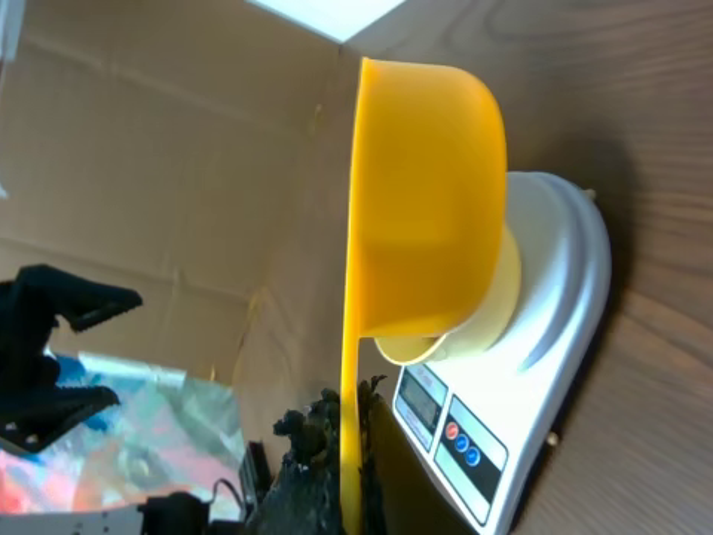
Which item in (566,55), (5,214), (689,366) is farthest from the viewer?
(5,214)

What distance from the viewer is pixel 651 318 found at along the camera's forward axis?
253 millimetres

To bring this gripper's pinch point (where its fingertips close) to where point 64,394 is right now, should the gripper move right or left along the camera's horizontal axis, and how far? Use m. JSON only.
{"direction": "left", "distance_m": 0.184}

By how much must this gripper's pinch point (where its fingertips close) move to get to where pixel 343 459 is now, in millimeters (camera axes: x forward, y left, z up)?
(-23, -3, 6)

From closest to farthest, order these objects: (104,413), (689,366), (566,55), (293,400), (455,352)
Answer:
(689,366) → (455,352) → (566,55) → (293,400) → (104,413)

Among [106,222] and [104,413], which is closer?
[106,222]

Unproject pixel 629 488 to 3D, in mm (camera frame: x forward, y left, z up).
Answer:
(241, -133, -108)

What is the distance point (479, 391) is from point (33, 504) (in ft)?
3.880

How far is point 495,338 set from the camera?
28.9 centimetres

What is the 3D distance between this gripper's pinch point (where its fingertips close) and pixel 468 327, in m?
0.190

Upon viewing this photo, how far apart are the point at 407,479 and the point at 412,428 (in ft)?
1.120

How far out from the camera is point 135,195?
97.0 centimetres

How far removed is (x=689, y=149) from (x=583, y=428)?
0.523ft

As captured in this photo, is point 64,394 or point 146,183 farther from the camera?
point 146,183

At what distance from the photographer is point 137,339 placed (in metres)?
1.044

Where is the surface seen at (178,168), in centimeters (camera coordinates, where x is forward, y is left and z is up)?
(98.2, 36.9, 20.5)

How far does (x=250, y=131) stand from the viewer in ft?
3.304

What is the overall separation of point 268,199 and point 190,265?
22.1cm

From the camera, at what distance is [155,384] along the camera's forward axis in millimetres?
1083

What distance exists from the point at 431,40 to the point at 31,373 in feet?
1.810

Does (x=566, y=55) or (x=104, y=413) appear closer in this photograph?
(x=566, y=55)

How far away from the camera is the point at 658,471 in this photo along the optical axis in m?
0.230

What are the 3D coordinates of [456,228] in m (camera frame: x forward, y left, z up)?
(0.104, -0.021, 0.008)

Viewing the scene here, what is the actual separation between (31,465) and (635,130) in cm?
127.9

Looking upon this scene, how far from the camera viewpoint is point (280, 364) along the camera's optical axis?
0.807 m

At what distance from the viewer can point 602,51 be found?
1.099 ft

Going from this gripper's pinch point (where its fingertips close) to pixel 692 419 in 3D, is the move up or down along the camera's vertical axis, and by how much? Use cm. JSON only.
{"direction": "down", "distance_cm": 3.4}
